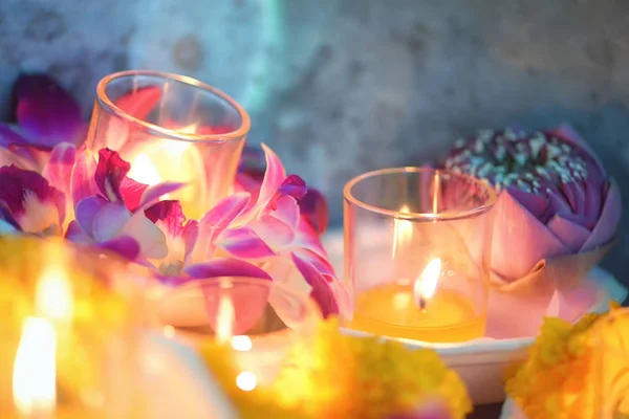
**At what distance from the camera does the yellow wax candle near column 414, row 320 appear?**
Seen from the camera, the yellow wax candle near column 414, row 320 lies at a depth of 14.3 inches.

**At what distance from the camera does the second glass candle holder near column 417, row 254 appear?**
Seen from the camera, the second glass candle holder near column 417, row 254 lies at a depth of 14.7 inches.

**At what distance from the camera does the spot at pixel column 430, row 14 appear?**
Seen from the camera, the spot at pixel column 430, row 14 lies at a depth of 16.8 inches.

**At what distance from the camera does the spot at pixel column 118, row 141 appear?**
Seen from the camera, the spot at pixel column 118, row 141 lies at a depth of 13.6 inches.

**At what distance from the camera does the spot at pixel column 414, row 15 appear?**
Seen from the camera, the spot at pixel column 414, row 15 lies at a depth of 16.7 inches.

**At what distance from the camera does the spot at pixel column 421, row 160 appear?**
Seen from the camera, the spot at pixel column 421, row 160 lies at a depth of 17.7 inches.

